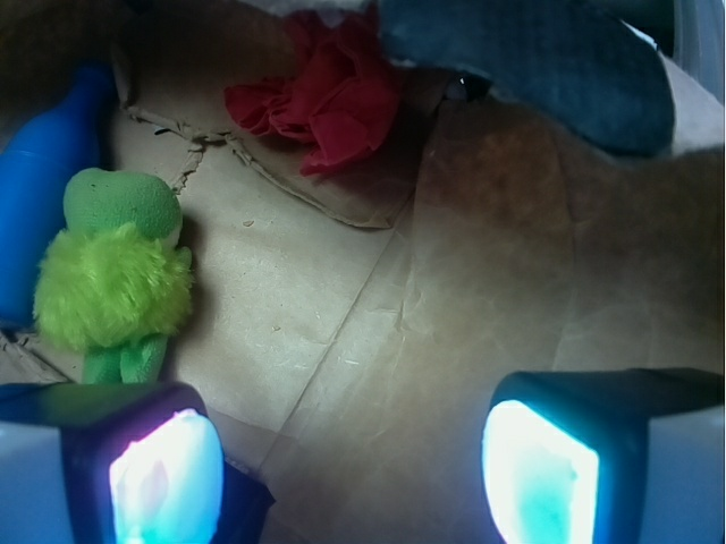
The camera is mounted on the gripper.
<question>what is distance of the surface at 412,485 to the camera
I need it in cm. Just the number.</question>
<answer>11.3</answer>
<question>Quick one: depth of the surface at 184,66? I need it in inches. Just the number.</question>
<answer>6.4</answer>
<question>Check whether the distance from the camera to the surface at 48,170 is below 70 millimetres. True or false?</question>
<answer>False</answer>
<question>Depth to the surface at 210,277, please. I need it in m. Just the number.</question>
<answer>0.141</answer>
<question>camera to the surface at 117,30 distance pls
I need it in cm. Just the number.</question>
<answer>16.6</answer>
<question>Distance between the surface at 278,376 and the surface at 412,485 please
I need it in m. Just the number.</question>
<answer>0.056</answer>
